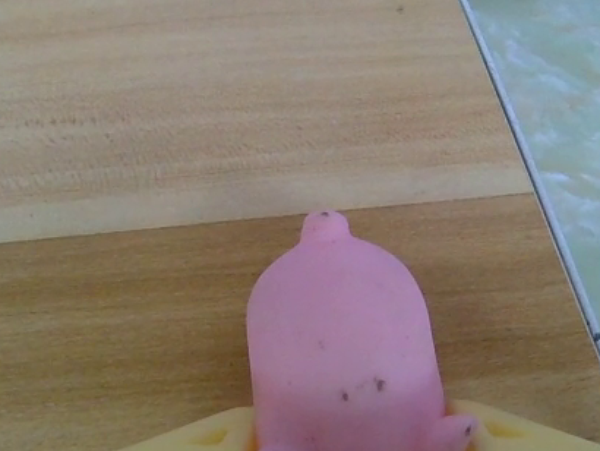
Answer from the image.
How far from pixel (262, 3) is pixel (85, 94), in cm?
6.0

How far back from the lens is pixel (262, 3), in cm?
17.4

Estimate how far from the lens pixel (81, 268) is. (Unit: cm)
12.8

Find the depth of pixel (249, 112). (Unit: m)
0.151

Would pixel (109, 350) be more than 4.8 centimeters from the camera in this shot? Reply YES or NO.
YES

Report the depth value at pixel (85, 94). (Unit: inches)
6.1

